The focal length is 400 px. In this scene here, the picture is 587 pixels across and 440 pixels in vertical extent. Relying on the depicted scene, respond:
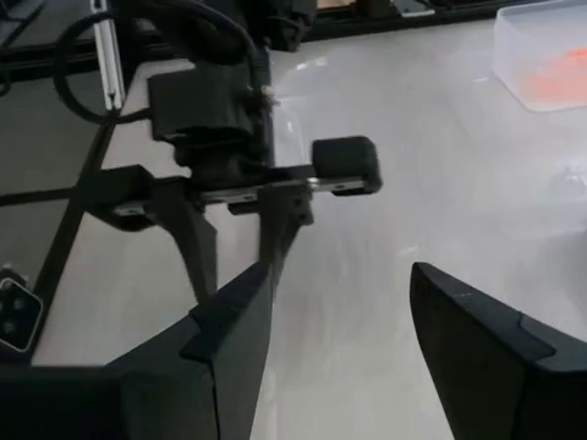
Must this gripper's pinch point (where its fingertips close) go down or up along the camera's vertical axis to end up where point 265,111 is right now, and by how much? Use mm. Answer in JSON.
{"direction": "up", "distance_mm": 86}

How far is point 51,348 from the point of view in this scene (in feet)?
1.010

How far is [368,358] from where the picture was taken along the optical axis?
27.4 centimetres

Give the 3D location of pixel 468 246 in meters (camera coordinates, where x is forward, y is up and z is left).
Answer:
(0.324, -0.022, -0.146)

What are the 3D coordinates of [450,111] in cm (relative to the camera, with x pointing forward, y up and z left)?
(44.1, 12.3, -17.8)

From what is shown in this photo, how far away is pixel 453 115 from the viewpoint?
1.431ft

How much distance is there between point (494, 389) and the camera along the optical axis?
67mm

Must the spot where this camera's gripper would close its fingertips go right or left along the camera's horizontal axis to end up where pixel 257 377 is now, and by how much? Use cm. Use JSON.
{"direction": "left", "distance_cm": 2.4}

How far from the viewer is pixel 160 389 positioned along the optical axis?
4.2 centimetres

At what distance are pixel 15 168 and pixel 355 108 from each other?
396 mm

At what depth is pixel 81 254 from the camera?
367 millimetres

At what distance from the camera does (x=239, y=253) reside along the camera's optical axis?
0.347m

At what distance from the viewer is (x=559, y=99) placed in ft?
1.358

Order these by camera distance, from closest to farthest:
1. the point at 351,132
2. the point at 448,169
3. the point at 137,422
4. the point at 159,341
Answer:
the point at 137,422 → the point at 159,341 → the point at 448,169 → the point at 351,132

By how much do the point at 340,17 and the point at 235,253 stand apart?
0.426 metres

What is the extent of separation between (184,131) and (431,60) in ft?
1.367

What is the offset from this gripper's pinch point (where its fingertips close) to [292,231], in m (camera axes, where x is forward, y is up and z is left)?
(0.149, 0.011, 0.016)

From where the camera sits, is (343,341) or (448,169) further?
(448,169)

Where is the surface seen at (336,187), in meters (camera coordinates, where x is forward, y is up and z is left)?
(0.254, 0.021, -0.028)

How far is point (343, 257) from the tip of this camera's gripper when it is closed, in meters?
0.225

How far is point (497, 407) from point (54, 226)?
424 mm

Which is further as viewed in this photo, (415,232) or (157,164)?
(157,164)

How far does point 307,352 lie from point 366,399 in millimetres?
51

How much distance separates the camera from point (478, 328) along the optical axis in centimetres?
7.2

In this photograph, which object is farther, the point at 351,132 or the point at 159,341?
the point at 351,132

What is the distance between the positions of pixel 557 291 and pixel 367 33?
0.452 meters

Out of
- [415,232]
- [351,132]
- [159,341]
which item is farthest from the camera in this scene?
[351,132]
